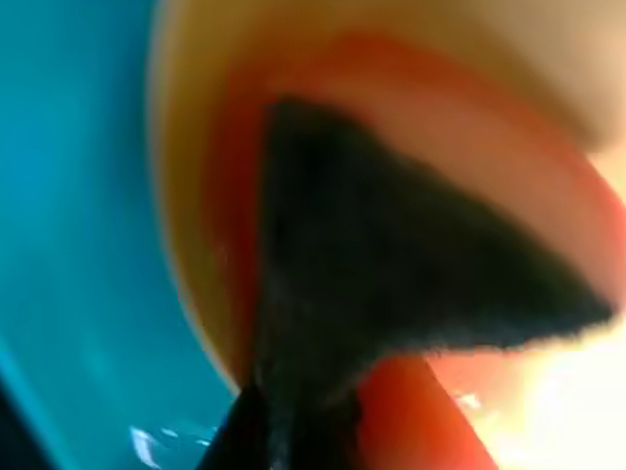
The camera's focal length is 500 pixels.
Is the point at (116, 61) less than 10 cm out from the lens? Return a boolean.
True
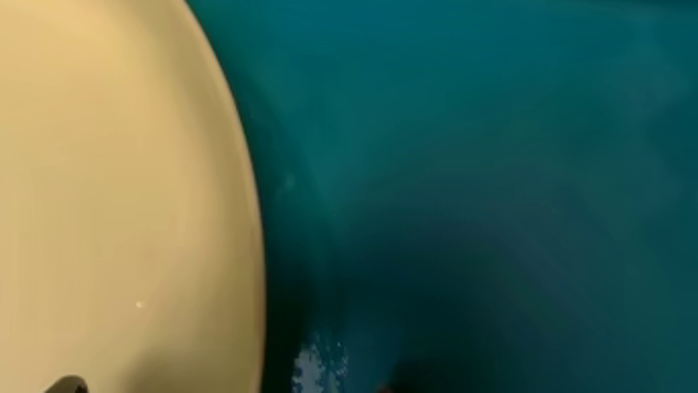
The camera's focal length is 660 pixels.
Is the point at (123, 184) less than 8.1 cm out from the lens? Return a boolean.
False
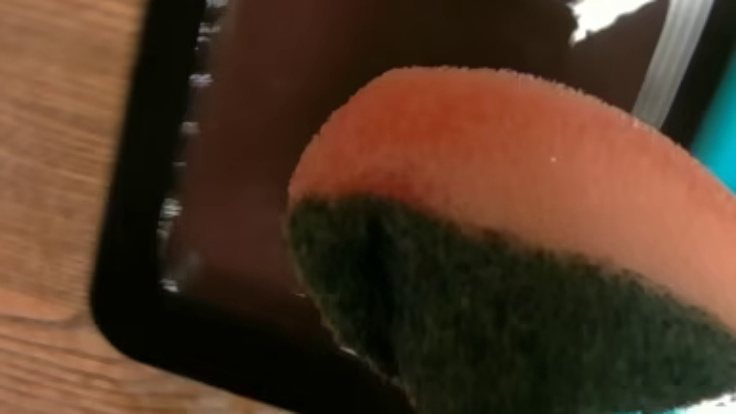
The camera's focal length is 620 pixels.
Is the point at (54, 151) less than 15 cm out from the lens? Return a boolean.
False
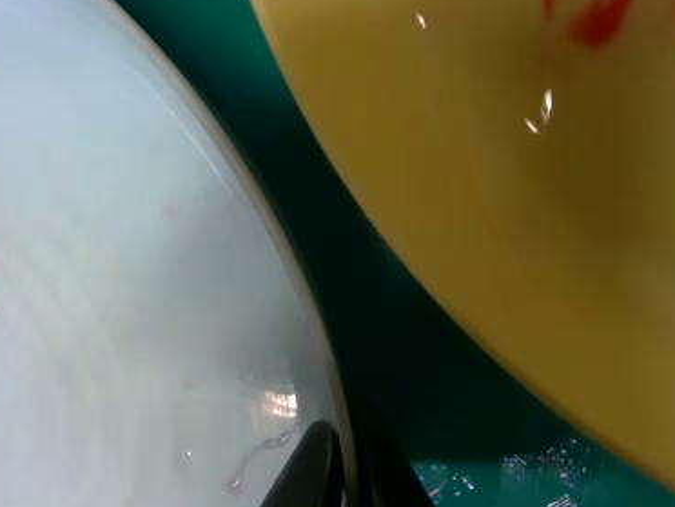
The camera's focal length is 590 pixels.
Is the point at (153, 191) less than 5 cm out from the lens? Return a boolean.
False
